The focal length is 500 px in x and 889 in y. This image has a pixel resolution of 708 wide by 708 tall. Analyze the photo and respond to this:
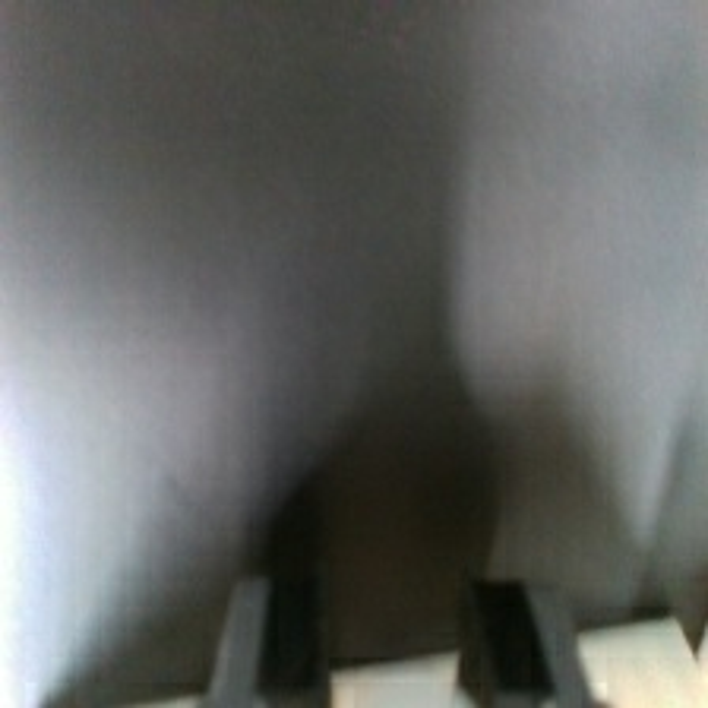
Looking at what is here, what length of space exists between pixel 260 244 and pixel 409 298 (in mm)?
22

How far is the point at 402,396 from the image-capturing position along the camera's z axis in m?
0.079

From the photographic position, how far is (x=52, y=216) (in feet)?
0.207

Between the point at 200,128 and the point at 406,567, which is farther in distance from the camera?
the point at 406,567

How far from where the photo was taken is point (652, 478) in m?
0.092

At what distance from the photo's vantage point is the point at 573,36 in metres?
0.065

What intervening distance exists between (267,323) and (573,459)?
2.16 inches

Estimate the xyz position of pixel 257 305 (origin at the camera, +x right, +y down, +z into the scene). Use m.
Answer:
(-0.014, -0.003, 0.071)

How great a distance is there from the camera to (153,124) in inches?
2.42

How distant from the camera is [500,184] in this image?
0.070m

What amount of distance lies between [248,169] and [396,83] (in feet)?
0.066

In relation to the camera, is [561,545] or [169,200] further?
[561,545]

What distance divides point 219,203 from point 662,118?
0.061m

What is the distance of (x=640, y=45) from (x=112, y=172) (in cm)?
6.9

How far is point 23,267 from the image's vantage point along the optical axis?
0.065 m

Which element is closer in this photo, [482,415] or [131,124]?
[131,124]

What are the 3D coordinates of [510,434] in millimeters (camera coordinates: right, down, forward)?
(26, 8, 84)

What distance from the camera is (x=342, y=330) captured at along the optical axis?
0.242 feet

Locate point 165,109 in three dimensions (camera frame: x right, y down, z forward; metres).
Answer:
(-0.023, -0.016, 0.061)

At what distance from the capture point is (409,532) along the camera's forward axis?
0.289ft

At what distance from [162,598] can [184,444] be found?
0.77 inches
